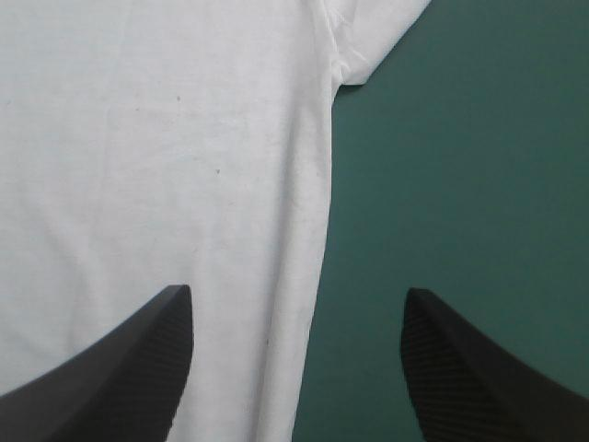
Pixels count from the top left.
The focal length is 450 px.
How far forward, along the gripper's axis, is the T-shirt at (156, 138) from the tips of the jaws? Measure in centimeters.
17.4 cm.
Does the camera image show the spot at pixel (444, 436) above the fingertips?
No.
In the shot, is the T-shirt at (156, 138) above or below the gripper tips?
Above.
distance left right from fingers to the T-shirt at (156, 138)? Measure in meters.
Left by 0.086 m.
